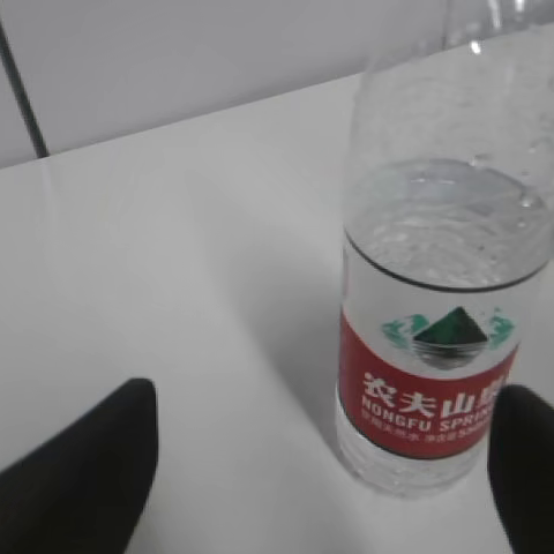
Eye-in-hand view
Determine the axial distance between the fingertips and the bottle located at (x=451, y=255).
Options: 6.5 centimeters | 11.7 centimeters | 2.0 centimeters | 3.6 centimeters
3.6 centimeters
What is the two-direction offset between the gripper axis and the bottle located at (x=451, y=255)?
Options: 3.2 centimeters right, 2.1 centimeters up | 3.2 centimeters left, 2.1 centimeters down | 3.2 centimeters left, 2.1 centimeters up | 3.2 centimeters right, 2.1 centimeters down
3.2 centimeters right, 2.1 centimeters up
